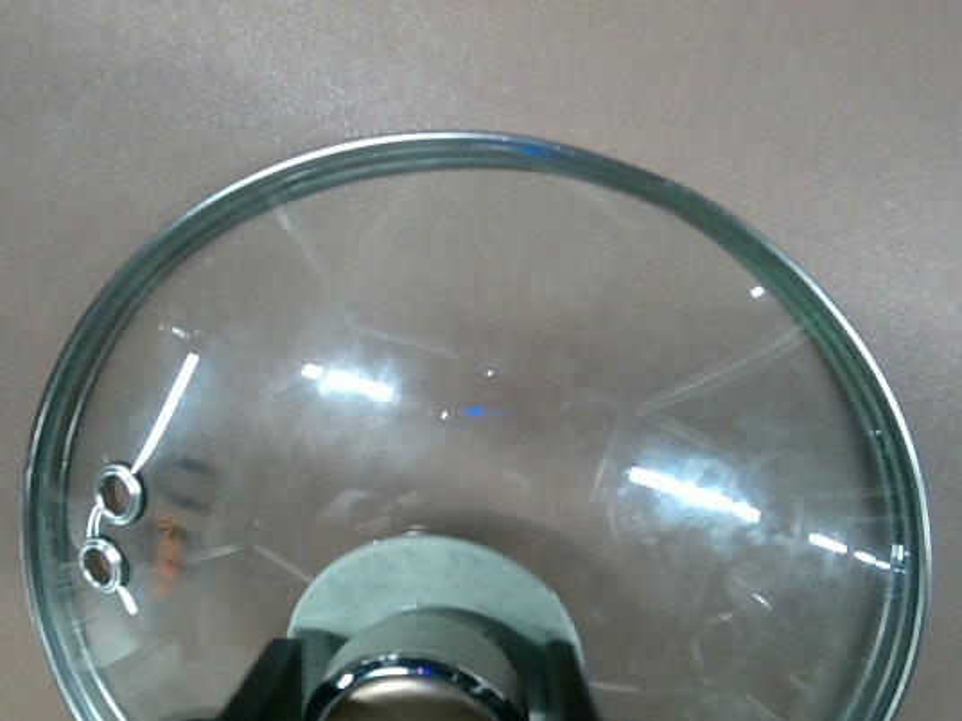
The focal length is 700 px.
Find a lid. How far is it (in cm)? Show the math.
Position in the image: (517, 350)
Edges: (35, 431), (919, 479)
Apparent size = √((919 − 35)² + (479 − 431)²) = 885 px
Physical size ≈ 23.4 cm
Distance from the camera = focal length × physical size / apparent size = 700 × 23.4 / 885 = 18.5 cm
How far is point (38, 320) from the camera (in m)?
0.184
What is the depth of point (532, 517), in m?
0.186
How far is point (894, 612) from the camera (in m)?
0.186
